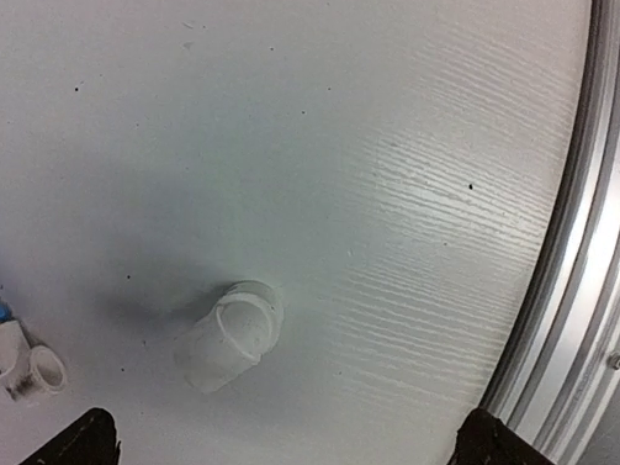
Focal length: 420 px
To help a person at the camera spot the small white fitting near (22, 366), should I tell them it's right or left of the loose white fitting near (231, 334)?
left

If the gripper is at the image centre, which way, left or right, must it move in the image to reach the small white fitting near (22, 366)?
left

